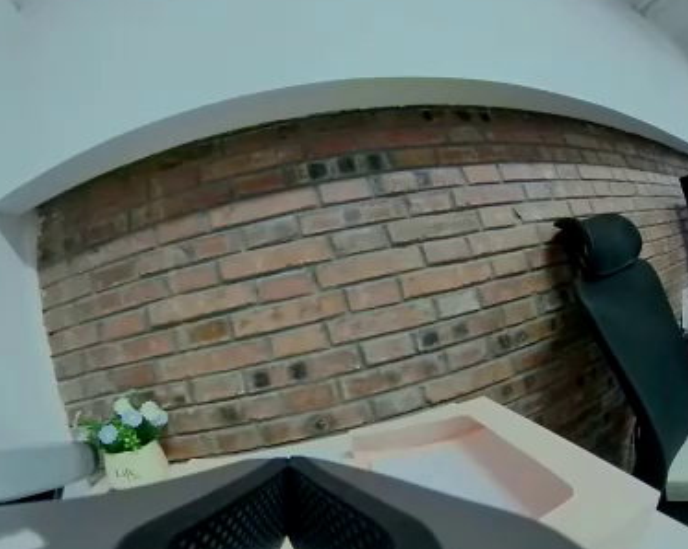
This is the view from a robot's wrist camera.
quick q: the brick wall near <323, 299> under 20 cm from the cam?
No.
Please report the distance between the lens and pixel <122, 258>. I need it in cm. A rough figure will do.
50 cm.
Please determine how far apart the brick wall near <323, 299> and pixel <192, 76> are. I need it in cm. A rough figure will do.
51 cm.
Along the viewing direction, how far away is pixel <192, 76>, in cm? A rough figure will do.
44 cm.
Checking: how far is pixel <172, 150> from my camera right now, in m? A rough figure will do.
0.56 m.
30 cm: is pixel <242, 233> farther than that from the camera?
Yes.
